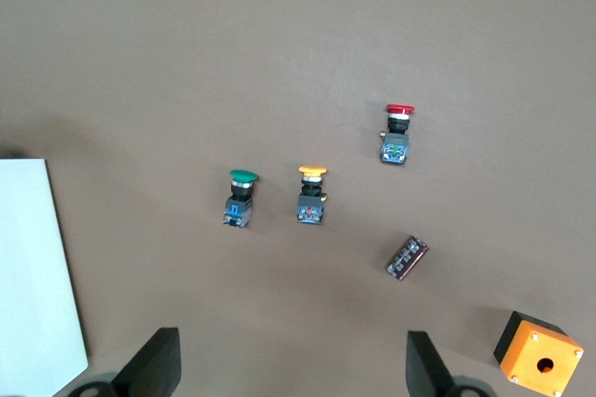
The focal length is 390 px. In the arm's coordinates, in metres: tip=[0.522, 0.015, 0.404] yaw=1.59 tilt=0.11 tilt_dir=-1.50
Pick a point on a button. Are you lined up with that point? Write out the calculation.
Button: pixel (241, 197)
Going straight down, the gripper lands at: (343, 206)
Error right in the picture ≈ -0.145 m
Error up in the picture ≈ 0.016 m
Picture right, in the arm's axes = (cos(yaw), sin(yaw)) = (cos(1.59), sin(1.59)) = (-0.019, 1.000)
Picture up, in the arm's axes = (-sin(yaw), cos(yaw)) = (-1.000, -0.019)
Move = error right × picture right + error up × picture up = -0.145 × (-0.019, 1.000) + 0.016 × (-1.000, -0.019) = (-0.013, -0.145) m
Goal = tip + move = (0.522, 0.015) + (-0.013, -0.145) = (0.509, -0.130) m
Distance to move = √((-0.013)² + (-0.145)²) = 0.146 m
Lined up (within 0.02 m)? 0.146 ≥ 0.02, so no
